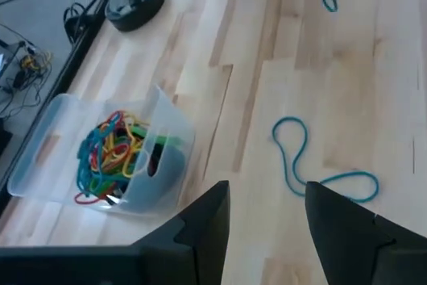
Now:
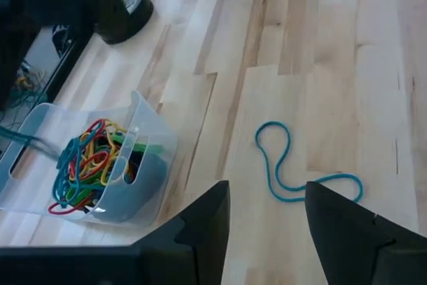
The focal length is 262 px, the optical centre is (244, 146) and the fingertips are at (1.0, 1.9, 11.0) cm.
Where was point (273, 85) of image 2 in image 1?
[290, 79]
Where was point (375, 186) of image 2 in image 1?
[391, 184]
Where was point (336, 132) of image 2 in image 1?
[353, 130]
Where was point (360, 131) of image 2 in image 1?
[378, 129]
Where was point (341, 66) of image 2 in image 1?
[359, 62]
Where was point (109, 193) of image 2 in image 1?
[133, 185]
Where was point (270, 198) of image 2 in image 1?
[287, 192]
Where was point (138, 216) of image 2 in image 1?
[159, 206]
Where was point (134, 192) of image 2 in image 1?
[155, 184]
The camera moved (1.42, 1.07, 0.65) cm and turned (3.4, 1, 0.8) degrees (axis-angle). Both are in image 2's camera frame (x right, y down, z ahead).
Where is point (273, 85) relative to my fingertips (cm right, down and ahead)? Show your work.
Same point in image 1: (290, 79)
Lens distortion: small
Without the rotation = (290, 79) rotated by (-3.4, -1, -0.8) degrees = (284, 95)
Shift in x = 284 - 273 = 11 px
Pixels from centre = 284 - 244 = 40 px
Depth = (focal length * move right - pixels from centre * move ahead) / shift = (262 * 1.42 - 40 * 0.65) / 11 = (372.04 - 26) / 11 = 346.04 / 11 = 31.5 cm
Right of the camera = (x - centre x) * depth / focal length = (273 - 244) * 31.5 / 262 = 3.5 cm
Down from the camera = (y - centre y) * depth / focal length = (85 - 146) * 31.5 / 262 = -7.3 cm
Offset = (right, down, depth) - fingertips = (3.5, -7.3, 31.5) - (1.0, 1.9, 11.0) = (2.5, -9.2, 20.5) cm
Is that point where the fingertips would close? no
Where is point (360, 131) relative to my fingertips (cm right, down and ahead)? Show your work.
Same point in image 1: (378, 129)
Lens distortion: small
Without the rotation = (378, 129) rotated by (-3.4, -1, -0.8) degrees = (372, 143)
Shift in x = 372 - 360 = 12 px
Pixels from centre = 372 - 244 = 128 px
Depth = (focal length * move right - pixels from centre * move ahead) / shift = (262 * 1.42 - 128 * 0.65) / 12 = (372.04 - 83.2) / 12 = 288.84 / 12 = 24.1 cm
Right of the camera = (x - centre x) * depth / focal length = (360 - 244) * 24.1 / 262 = 10.7 cm
Down from the camera = (y - centre y) * depth / focal length = (131 - 146) * 24.1 / 262 = -1.4 cm
Offset = (right, down, depth) - fingertips = (10.7, -1.4, 24.1) - (1.0, 1.9, 11.0) = (9.7, -3.3, 13.1) cm
Is that point where the fingertips would close? no
